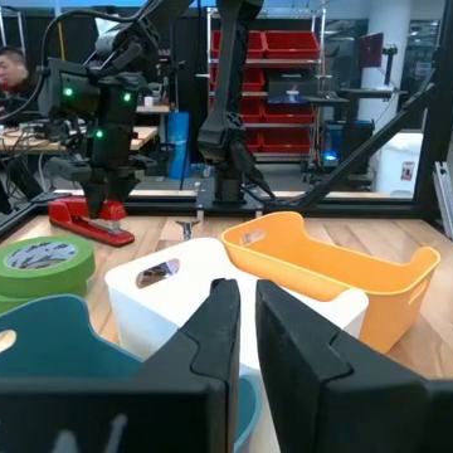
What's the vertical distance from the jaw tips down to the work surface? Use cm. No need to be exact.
19
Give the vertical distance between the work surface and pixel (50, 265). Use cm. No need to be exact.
5
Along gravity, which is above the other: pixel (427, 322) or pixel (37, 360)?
pixel (37, 360)
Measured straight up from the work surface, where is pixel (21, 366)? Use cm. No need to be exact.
4
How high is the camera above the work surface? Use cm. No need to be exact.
25
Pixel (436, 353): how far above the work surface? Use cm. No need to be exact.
0
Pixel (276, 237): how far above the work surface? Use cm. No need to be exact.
6
